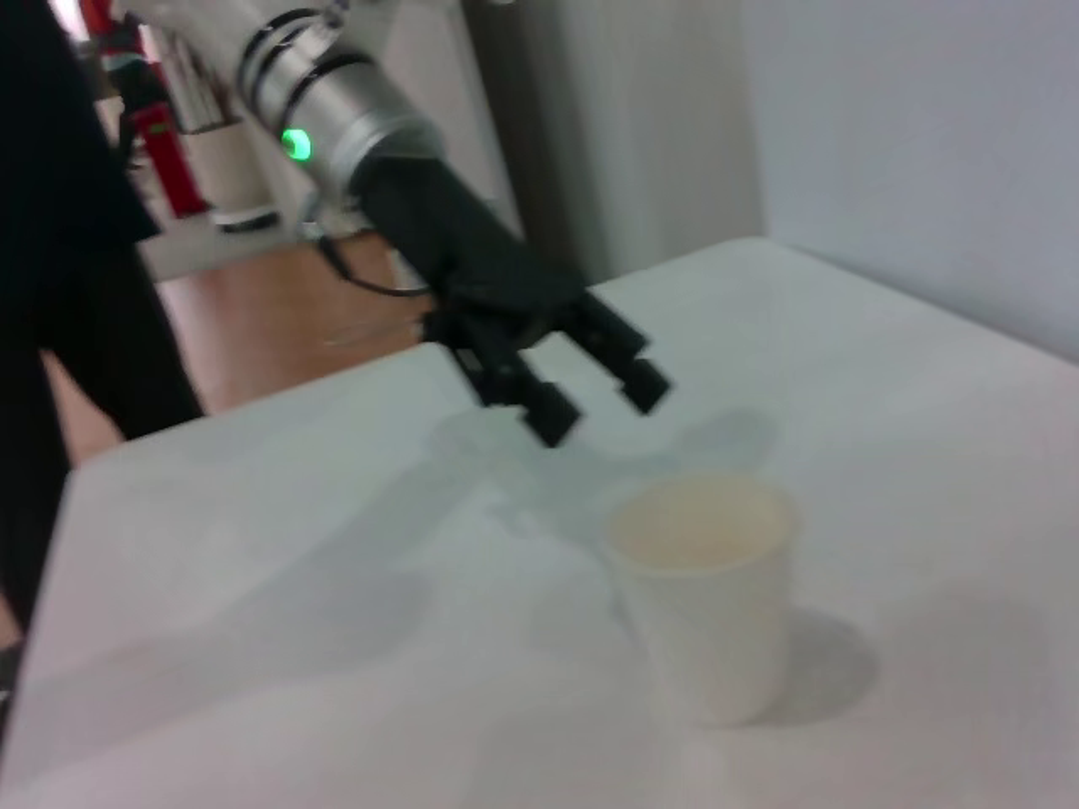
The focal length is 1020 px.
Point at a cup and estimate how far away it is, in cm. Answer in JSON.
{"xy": [698, 546], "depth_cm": 43.0}
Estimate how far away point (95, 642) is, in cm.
56.1
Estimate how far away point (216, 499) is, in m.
0.682
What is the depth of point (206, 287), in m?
3.377
